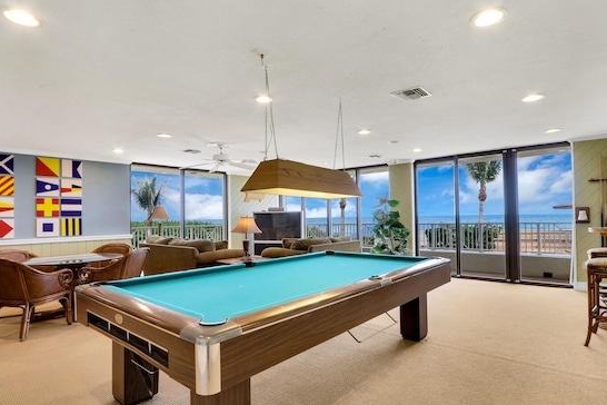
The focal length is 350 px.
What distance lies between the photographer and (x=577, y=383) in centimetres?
245

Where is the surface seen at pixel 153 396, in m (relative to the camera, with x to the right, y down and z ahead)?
(-1.02, 1.33, 2.47)

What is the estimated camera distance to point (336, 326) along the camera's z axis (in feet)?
6.26

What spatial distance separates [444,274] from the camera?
10.6ft

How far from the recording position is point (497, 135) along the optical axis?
16.7ft

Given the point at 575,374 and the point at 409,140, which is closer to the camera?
the point at 575,374

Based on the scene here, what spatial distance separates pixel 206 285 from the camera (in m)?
2.45

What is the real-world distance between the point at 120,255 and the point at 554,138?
6.78 metres

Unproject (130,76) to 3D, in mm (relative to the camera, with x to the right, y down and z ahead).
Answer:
(-1383, -1012, 2893)

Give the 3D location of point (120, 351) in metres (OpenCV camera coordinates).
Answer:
(-1.19, 0.97, 2.36)

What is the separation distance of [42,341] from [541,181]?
9563mm

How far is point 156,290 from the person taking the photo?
2291mm

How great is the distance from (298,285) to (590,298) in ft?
9.27

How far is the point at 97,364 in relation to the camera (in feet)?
9.94

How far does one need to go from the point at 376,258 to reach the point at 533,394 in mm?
1723

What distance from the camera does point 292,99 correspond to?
3461 millimetres

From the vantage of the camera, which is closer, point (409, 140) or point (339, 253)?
point (339, 253)

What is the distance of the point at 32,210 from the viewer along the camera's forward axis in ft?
19.8

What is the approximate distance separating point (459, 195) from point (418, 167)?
1.07 metres

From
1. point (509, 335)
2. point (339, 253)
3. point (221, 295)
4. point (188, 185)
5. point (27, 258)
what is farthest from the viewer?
point (188, 185)

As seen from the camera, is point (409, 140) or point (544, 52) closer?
point (544, 52)

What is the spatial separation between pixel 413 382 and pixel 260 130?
343 cm

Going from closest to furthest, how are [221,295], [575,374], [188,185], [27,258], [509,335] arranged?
1. [221,295]
2. [575,374]
3. [509,335]
4. [27,258]
5. [188,185]
